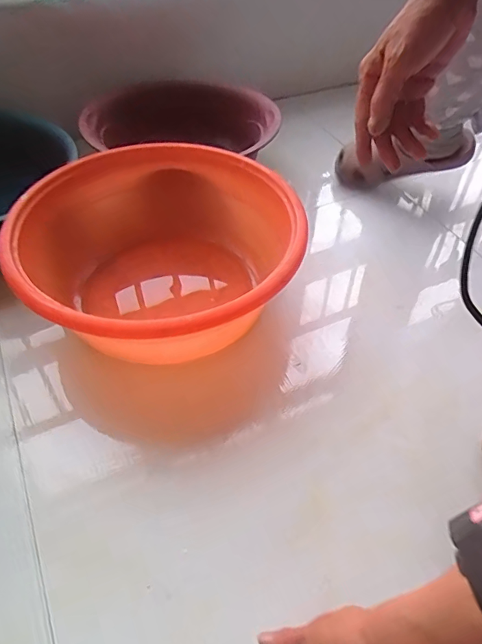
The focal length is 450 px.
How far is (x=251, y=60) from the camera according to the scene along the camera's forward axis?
1.129 metres

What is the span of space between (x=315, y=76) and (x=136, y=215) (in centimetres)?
75.8

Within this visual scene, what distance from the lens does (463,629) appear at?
30.3 centimetres

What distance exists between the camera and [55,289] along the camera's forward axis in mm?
691

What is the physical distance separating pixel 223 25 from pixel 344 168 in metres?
0.473

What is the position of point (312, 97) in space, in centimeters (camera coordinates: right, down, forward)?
(20.1, -62.6, 127.5)

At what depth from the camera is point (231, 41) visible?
1.080 meters

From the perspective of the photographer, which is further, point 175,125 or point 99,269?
point 175,125

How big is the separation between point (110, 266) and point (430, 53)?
1.839ft

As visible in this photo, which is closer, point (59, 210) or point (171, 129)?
point (59, 210)

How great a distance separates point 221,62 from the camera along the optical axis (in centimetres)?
107.7

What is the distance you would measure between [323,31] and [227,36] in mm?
272

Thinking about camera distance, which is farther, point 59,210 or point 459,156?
point 459,156

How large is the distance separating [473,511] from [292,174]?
1.236m

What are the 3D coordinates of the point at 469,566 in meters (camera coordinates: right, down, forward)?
(0.151, 0.162, 0.297)

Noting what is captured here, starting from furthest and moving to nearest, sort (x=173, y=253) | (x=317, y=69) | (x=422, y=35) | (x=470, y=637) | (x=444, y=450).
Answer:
(x=317, y=69), (x=173, y=253), (x=444, y=450), (x=422, y=35), (x=470, y=637)

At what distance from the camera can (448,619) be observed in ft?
1.015

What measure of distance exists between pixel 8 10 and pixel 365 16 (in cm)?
88.5

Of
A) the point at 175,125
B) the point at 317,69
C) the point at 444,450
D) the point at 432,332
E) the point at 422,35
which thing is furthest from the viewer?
the point at 317,69

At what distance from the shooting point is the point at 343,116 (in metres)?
1.393

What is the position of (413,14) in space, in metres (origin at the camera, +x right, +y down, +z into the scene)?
(0.138, -0.246, 0.365)

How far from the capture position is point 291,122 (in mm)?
1288

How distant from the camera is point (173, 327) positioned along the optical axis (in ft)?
1.653
